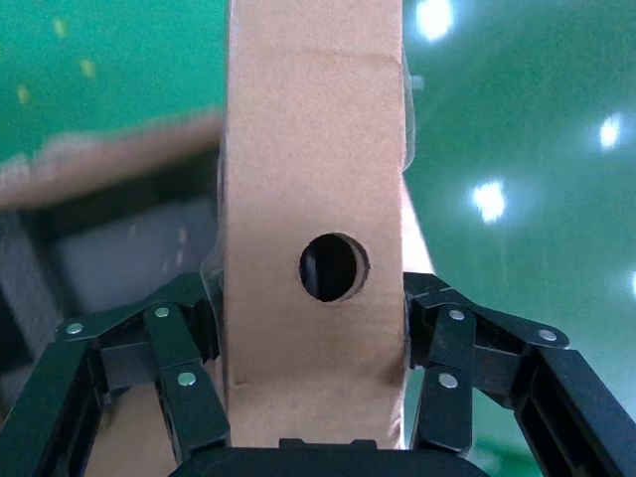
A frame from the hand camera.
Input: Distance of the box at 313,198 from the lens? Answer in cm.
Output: Its depth is about 11.7 cm.
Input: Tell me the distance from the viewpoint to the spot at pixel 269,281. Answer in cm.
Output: Around 11.5 cm.
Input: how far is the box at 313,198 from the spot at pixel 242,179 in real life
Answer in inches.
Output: Somewhere around 0.8 in.
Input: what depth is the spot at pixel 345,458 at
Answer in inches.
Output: Its depth is about 2.7 in.
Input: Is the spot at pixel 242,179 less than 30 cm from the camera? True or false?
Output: True
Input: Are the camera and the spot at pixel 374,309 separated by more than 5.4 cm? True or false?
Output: True
